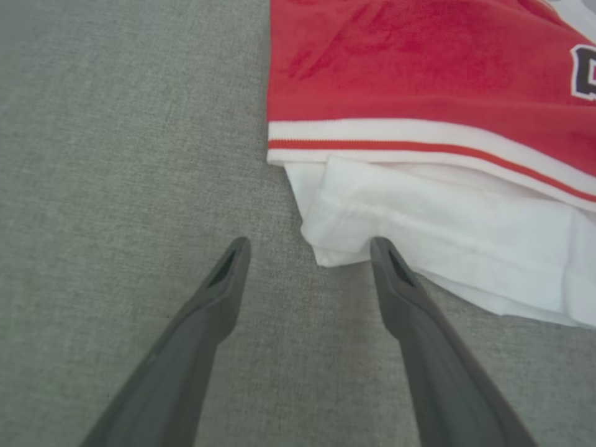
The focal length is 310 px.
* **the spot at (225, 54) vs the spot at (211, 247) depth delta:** 1 inch
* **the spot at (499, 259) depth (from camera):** 4 inches
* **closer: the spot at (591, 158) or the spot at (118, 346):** the spot at (118, 346)
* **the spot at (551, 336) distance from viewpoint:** 4 inches
